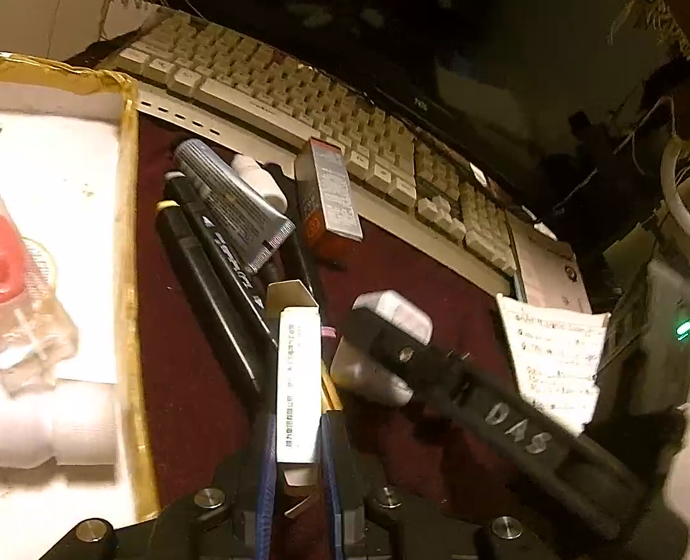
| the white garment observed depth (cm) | not in this picture |
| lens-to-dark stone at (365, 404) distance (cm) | no dark stone in this image |
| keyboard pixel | (316, 105) |
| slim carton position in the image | (298, 388) |
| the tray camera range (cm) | 15.6 |
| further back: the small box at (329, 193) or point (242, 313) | small box at (329, 193) |
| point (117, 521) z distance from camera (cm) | 9.9 |
